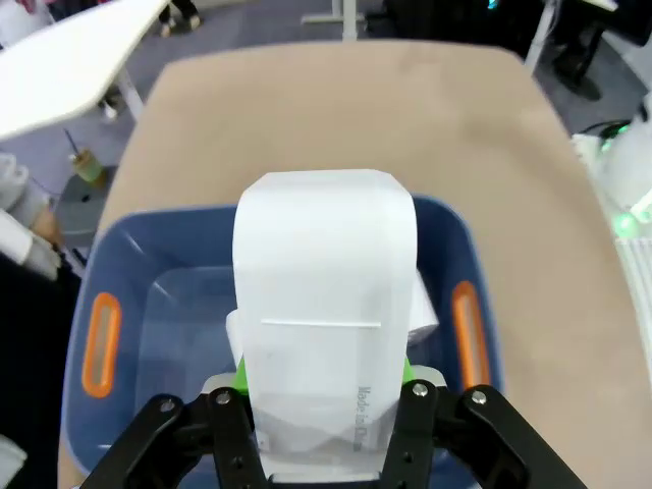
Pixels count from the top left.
(1) From this vantage point, how far off is the surface at (586, 251) in centimeters?
Solution: 33.5 cm
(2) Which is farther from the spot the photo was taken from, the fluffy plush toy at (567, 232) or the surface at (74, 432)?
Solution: No fluffy plush toy in view
(3) Which lies at the greater depth: the surface at (186, 415) or the basket at (101, 295)?
Solution: The basket at (101, 295)
